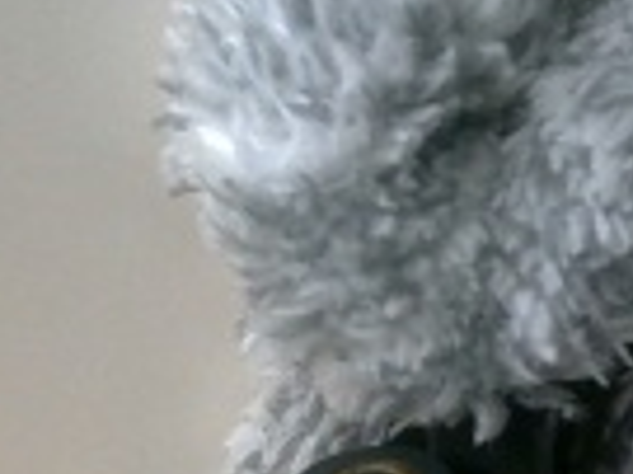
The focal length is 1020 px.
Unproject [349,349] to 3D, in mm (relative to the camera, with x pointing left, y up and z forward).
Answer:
(-3, -9, 79)

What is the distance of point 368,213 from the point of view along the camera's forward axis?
79 millimetres

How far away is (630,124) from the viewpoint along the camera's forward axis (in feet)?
0.238

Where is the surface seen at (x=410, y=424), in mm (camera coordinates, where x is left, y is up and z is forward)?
(-8, -15, 81)

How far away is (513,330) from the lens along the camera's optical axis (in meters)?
0.076

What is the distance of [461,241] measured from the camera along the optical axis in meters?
0.077

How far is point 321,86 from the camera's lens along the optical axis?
0.078 m

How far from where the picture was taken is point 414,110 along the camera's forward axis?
0.077 m

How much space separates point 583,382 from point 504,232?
1.4 centimetres

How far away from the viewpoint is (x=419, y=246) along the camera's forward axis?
0.078m

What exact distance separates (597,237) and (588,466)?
0.83 inches

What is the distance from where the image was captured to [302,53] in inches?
3.09

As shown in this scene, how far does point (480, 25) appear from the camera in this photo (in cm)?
7.5

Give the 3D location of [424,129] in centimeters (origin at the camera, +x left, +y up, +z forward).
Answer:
(-0.8, 0.8, 7.7)
